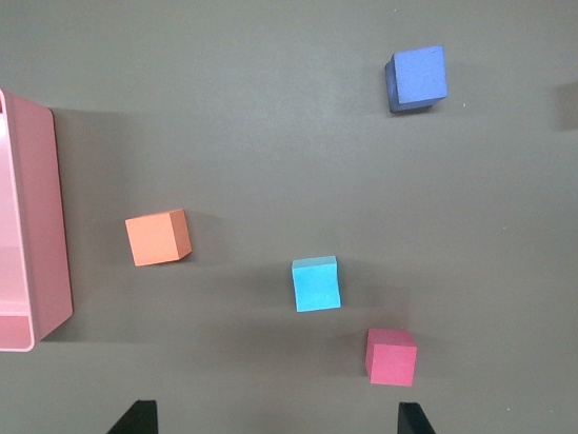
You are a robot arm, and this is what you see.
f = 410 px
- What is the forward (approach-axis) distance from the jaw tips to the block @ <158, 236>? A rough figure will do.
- Close to 37 centimetres.
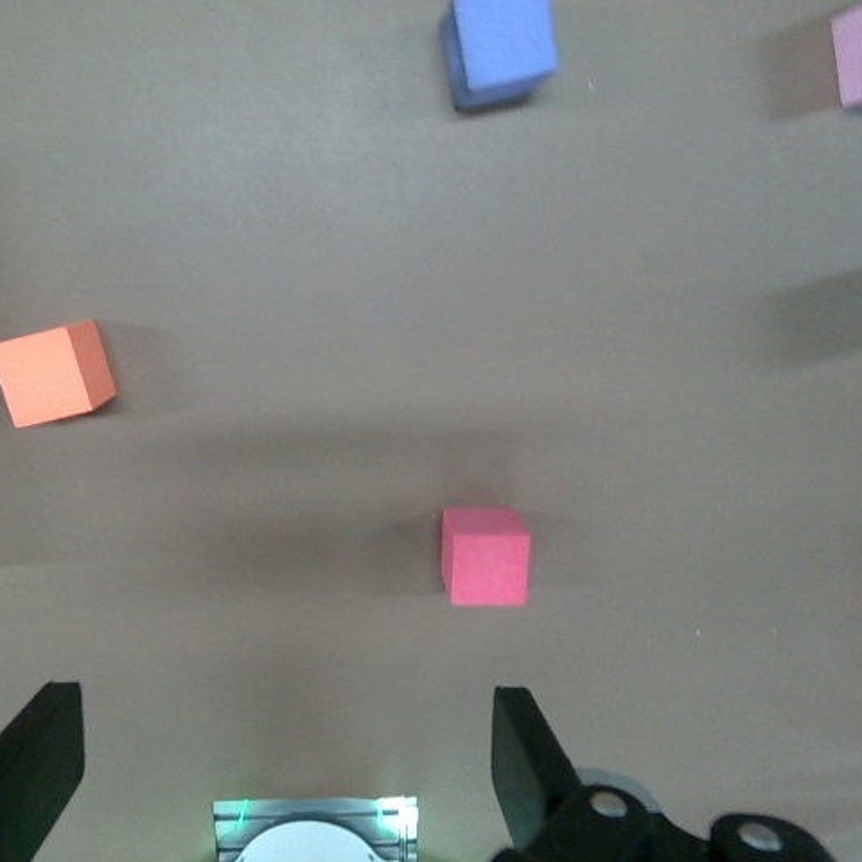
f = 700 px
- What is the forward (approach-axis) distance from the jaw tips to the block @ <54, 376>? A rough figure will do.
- Close to 34 centimetres.
